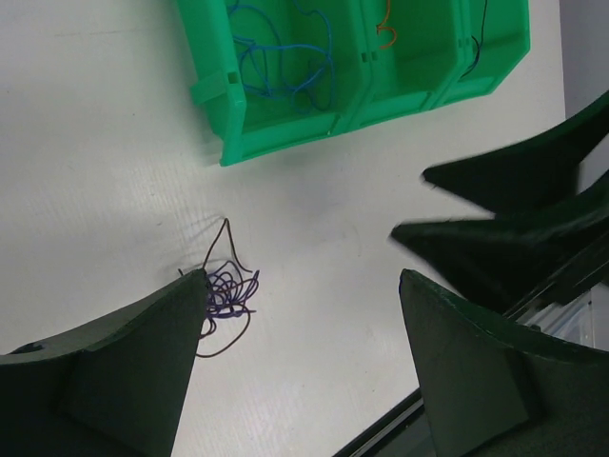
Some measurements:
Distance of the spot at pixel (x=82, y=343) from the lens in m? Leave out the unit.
0.076
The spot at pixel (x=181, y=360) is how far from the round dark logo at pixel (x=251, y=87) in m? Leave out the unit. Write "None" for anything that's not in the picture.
None
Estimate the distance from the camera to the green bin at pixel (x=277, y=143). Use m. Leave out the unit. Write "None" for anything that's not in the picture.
0.304
